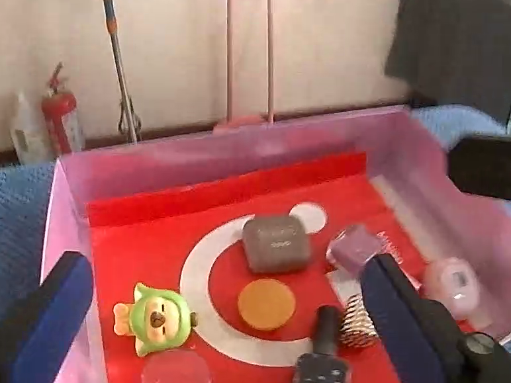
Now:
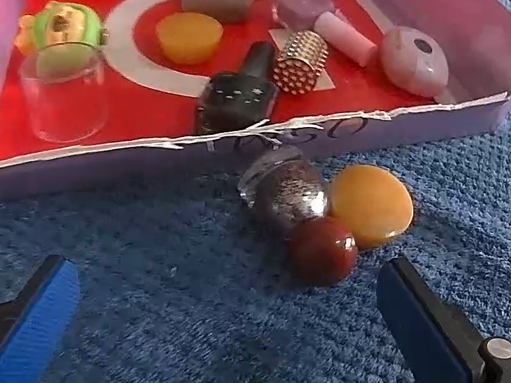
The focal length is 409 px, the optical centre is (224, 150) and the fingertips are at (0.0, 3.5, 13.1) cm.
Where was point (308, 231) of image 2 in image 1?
out of view
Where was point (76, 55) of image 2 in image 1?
[176, 346]
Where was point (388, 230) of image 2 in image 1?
out of view
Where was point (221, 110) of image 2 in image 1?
out of view
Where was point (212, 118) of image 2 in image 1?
out of view
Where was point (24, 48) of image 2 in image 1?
[123, 335]
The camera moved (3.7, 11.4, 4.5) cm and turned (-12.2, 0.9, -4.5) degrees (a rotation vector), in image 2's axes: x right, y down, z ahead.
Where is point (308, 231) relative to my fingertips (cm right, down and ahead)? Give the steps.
Same point in image 1: out of view, so can't triangulate
Depth ≈ 14.2 cm
Right of the camera = (x − centre x) × depth ÷ focal length = (308 − 224) × 14.2 ÷ 409 = 2.9 cm
Down from the camera = (y − centre y) × depth ÷ focal length = (231 − 150) × 14.2 ÷ 409 = 2.8 cm
From the fingertips = (right, down, depth) − fingertips = (2.9, 2.8, 14.2) − (0.0, 3.5, 13.1) = (2.9, -0.7, 1.1) cm
Between the fingers? maybe
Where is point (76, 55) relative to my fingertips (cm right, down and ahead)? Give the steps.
Same point in image 1: (176, 346)
Lens distortion: too large to triangulate
Depth ≈ 18.1 cm
Right of the camera ≈ -7.0 cm
Down from the camera ≈ -4.5 cm
From the fingertips = (right, down, depth) − fingertips = (-7.0, -4.5, 18.1) − (0.0, 3.5, 13.1) = (-7.0, -8.0, 5.0) cm
Between the fingers? no
